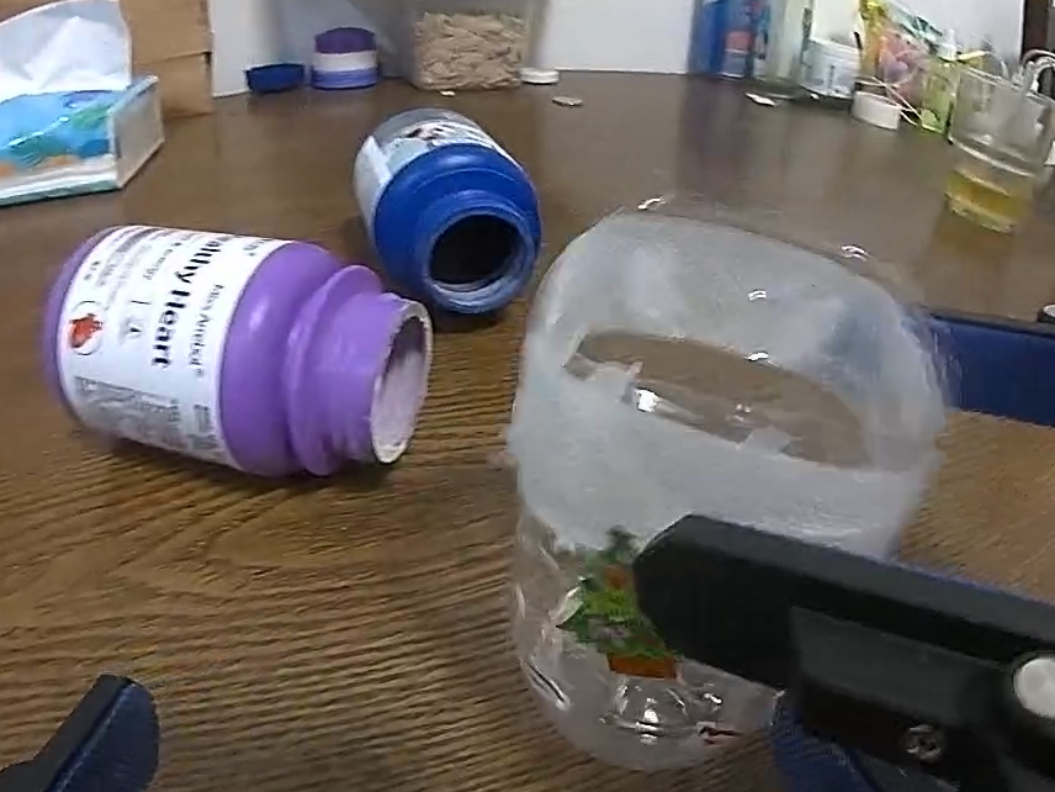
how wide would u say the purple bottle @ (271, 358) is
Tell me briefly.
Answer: The physical width of the purple bottle @ (271, 358) comes out to 5.8 cm.
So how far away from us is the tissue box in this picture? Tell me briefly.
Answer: The z-distance from the camera to the tissue box is 37.5 cm.
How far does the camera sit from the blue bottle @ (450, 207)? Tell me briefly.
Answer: The blue bottle @ (450, 207) appears at a camera distance of 24.0 cm.
